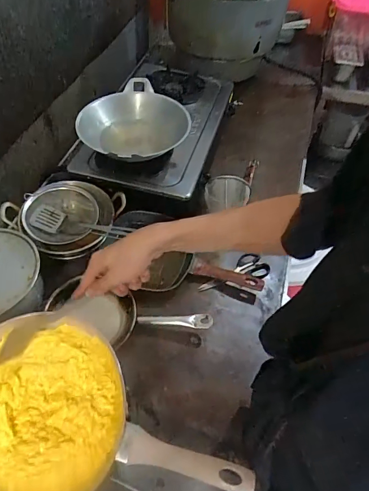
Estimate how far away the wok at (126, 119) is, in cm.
107.7
